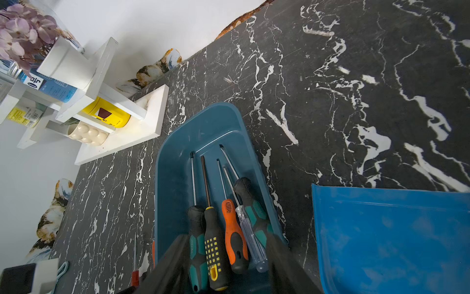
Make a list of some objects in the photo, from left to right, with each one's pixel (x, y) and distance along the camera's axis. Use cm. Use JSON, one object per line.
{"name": "pink flower", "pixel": [44, 26], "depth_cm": 25.1}
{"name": "blue bottle", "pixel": [62, 91], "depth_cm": 34.4}
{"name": "white flower pot", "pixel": [63, 63], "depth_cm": 27.8}
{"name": "yellow container", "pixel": [101, 109], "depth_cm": 46.3}
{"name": "white shelf", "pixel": [136, 131], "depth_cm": 48.2}
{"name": "blue plastic tray", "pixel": [218, 123], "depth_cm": 29.5}
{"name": "yellow black screwdriver", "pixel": [219, 266], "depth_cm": 20.3}
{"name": "orange black screwdriver", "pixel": [236, 247], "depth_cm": 20.3}
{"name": "clear handle screwdriver", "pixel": [258, 255], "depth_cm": 19.7}
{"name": "green black screwdriver", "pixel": [261, 225], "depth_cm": 19.2}

